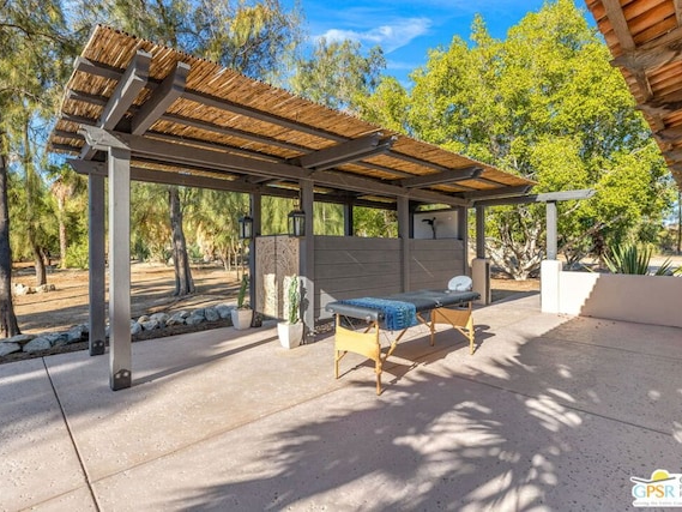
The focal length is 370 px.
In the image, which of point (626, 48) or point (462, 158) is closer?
point (626, 48)

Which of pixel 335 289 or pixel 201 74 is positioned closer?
pixel 201 74

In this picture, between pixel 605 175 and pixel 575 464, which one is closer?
pixel 575 464

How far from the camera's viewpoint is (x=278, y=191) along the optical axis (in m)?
6.76

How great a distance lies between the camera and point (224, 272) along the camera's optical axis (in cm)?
2130

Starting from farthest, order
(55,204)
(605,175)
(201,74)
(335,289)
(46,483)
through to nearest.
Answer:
(55,204) → (605,175) → (335,289) → (201,74) → (46,483)

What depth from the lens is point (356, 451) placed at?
2398 millimetres

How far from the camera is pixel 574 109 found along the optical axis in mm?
10035

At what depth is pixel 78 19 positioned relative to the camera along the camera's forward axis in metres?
6.30

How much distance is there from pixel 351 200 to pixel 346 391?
5358 millimetres

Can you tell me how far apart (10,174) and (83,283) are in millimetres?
10952

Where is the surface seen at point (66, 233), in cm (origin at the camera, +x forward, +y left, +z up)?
(2292, 1643, 136)

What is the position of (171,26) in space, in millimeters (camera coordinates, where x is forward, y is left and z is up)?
(8286, 3697, 5028)

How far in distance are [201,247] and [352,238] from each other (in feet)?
84.5

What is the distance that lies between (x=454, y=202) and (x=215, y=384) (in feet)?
20.9

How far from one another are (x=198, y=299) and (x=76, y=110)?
7.93 meters

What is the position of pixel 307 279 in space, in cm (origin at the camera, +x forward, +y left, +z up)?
(547, 49, -35)

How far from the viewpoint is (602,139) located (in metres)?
10.7

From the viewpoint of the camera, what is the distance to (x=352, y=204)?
26.8ft

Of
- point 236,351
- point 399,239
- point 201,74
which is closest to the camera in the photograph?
point 201,74

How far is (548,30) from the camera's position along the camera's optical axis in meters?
11.4

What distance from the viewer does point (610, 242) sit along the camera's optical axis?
1291 centimetres

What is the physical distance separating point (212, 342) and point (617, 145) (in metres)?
12.4
